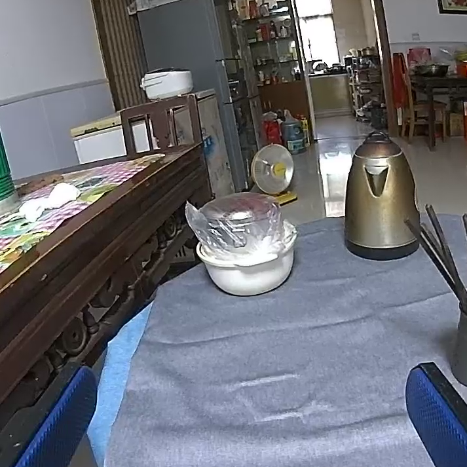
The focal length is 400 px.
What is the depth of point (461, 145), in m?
3.59
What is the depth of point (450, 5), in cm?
348.3
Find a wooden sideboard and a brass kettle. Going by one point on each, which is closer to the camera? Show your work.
Wooden sideboard: at (7, 302), depth ≈ 42.9 cm
Brass kettle: at (380, 198), depth ≈ 68.6 cm
Depths: 42.9 < 68.6
Answer: wooden sideboard
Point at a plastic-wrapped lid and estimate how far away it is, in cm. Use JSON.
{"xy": [246, 245], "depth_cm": 64.8}
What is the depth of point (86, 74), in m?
2.13
